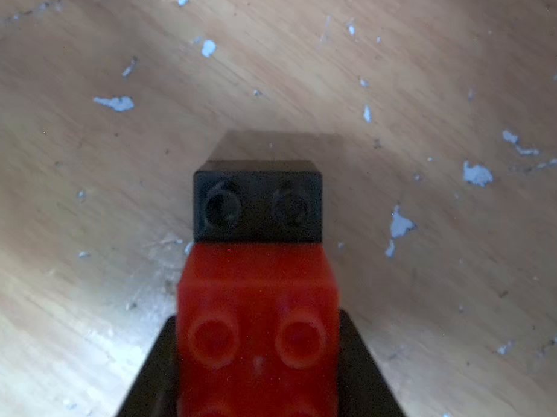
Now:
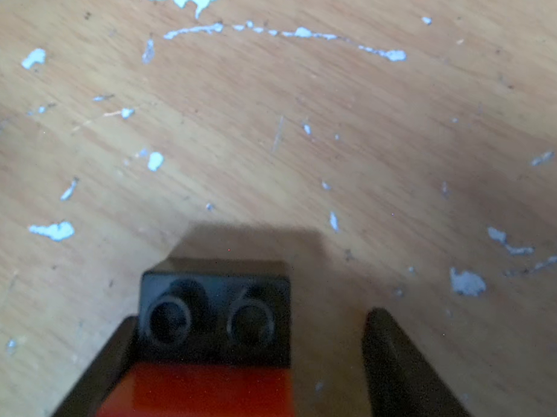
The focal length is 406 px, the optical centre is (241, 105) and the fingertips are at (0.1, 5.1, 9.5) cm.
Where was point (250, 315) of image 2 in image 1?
[290, 203]
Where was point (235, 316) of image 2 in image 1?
[277, 204]
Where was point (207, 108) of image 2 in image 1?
[259, 2]
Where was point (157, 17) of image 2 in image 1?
out of view
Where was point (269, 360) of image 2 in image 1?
[307, 237]
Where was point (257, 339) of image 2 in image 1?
[296, 221]
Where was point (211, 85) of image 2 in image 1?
out of view
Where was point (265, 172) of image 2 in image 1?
[310, 66]
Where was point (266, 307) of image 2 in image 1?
[303, 196]
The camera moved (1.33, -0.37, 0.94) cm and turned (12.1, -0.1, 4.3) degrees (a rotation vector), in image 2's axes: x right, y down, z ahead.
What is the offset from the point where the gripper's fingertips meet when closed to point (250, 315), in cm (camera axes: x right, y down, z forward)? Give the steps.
In image 1: (290, 203)
Lens distortion: small
Corrected for the turn = (290, 203) rotated by (-12.1, 0.1, -4.3) degrees = (306, 296)
Parallax in x = 306 - 250 = 56 px
Pixels from centre = 306 - 241 = 65 px
Depth = (focal length * move right - pixels from centre * move ahead) / parallax = (406 * 1.33 - 65 * 0.94) / 56 = (539.98 - 61.1) / 56 = 478.88 / 56 = 8.6 cm
Right of the camera: about 0.2 cm
Down from the camera: about 4.1 cm
Offset = (right, down, depth) - fingertips = (0.2, 4.1, 8.6) - (0.1, 5.1, 9.5) = (0.1, -1.0, -0.9) cm
Between the fingers? maybe
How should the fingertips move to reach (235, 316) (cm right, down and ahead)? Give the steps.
In image 1: (277, 204)
Lens distortion: small
Corrected for the turn = (277, 204) rotated by (-12.1, 0.1, -4.3) degrees = (292, 298)
Parallax in x = 292 - 235 = 57 px
Pixels from centre = 292 - 241 = 51 px
Depth = (focal length * move right - pixels from centre * move ahead) / parallax = (406 * 1.33 - 51 * 0.94) / 57 = (539.98 - 47.94) / 57 = 492.04 / 57 = 8.6 cm
Right of the camera: about -0.1 cm
Down from the camera: about 4.2 cm
Offset = (right, down, depth) - fingertips = (-0.1, 4.2, 8.6) - (0.1, 5.1, 9.5) = (-0.2, -0.9, -0.9) cm
Between the fingers? maybe
